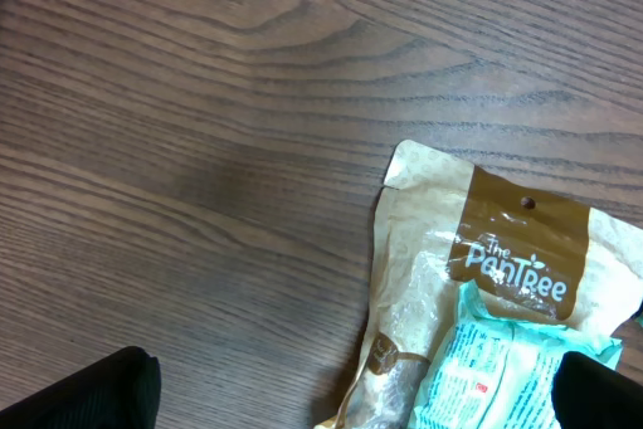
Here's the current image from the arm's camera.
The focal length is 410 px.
Relative to the end effector, the snack bag at 555,259 falls on the right.
The estimated depth of the snack bag at 555,259 from the camera is 0.209 metres.
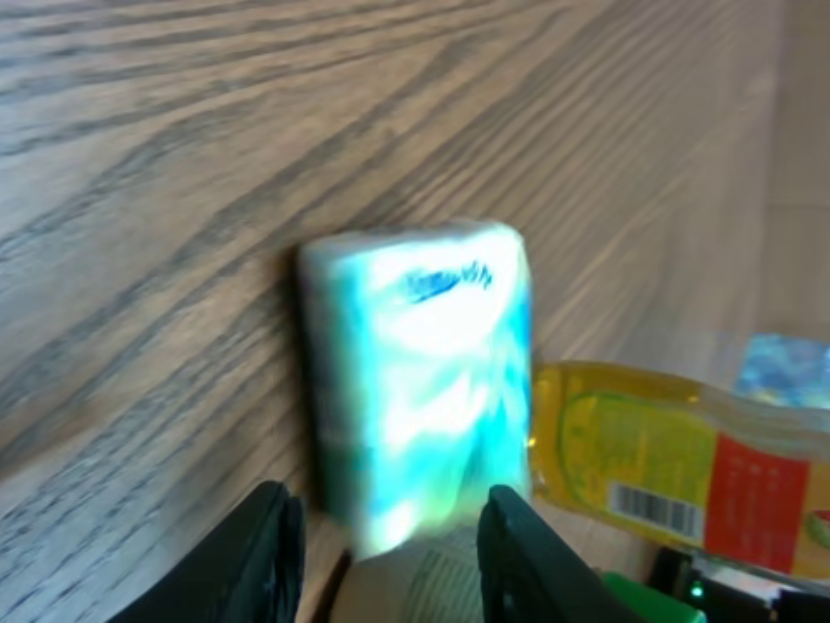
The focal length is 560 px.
The estimated depth of the soft teal-and-white Kleenex tissue pack at 415,293 from the camera is 0.128 metres.
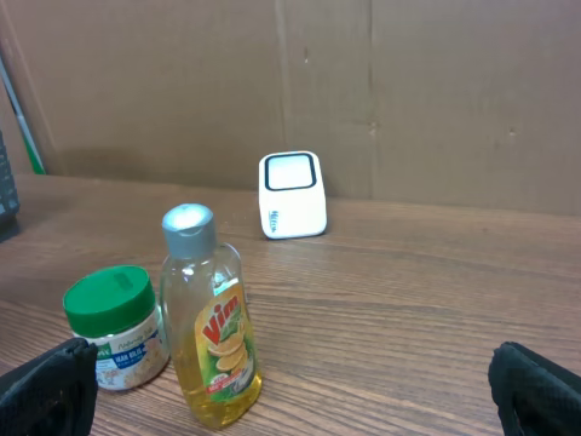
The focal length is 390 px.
The estimated depth of the small jar at 111,310 from the camera is 0.292 metres.
